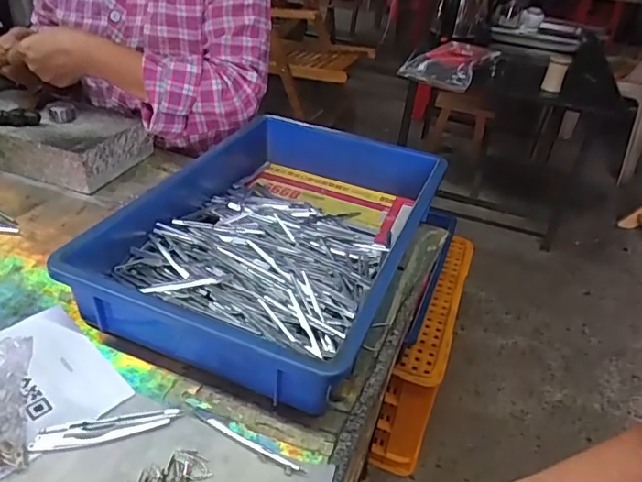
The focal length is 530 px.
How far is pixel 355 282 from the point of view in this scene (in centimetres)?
54.8

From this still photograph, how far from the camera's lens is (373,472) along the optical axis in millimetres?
984

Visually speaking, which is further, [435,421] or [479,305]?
[479,305]

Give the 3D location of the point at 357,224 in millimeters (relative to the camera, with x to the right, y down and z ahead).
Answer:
(47, -21, 680)

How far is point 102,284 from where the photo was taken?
1.461 ft

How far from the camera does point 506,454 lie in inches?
40.12

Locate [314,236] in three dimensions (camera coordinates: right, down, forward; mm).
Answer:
(-7, -5, 615)

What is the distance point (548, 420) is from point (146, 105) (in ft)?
3.222

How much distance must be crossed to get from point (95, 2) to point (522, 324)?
1150 mm

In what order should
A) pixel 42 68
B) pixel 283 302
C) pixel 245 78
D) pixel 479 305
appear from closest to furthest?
pixel 283 302, pixel 42 68, pixel 245 78, pixel 479 305

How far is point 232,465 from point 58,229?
372mm

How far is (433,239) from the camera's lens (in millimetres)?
679

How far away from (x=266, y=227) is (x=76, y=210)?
0.244 m

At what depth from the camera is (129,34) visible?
0.788 meters

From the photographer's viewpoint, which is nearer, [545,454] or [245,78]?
[245,78]

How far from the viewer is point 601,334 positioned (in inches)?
50.75

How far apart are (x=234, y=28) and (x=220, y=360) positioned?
19.11 inches

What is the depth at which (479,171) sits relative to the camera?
1.676 metres

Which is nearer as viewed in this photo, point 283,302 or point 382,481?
point 283,302

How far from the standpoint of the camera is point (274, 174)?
30.35 inches

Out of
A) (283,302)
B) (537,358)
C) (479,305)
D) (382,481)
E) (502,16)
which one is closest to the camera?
(283,302)

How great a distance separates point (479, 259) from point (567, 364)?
0.374 metres

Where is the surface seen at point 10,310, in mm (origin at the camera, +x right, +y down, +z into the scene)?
(-301, 67, 509)
